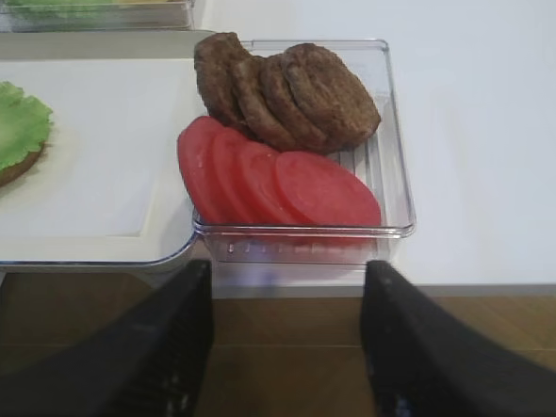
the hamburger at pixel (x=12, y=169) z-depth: 13.5 inches
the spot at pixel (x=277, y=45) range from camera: 14.9 inches
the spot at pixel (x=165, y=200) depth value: 13.4 inches
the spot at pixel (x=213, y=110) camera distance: 12.3 inches
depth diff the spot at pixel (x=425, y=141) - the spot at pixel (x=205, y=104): 2.4 inches
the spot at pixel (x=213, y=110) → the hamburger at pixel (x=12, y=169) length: 6.2 inches
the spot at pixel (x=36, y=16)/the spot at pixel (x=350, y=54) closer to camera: the spot at pixel (x=350, y=54)
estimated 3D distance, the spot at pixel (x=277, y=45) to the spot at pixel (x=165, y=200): 6.2 inches
